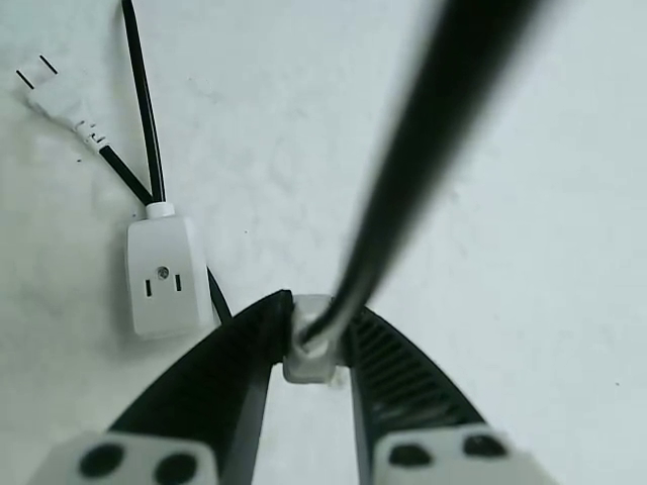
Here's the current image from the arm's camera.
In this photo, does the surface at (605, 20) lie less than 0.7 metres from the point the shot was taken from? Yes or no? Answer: Yes.
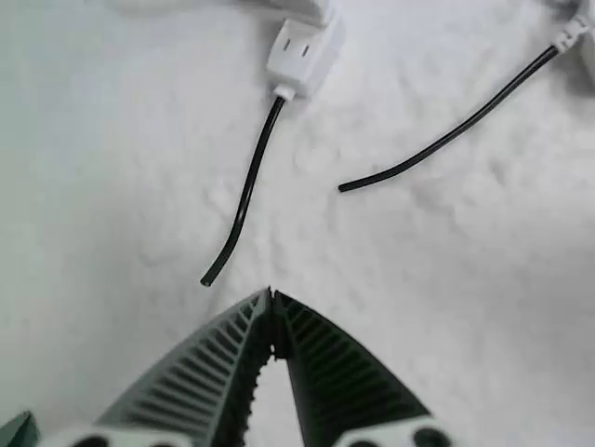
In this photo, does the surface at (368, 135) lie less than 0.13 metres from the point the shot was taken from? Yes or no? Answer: No.
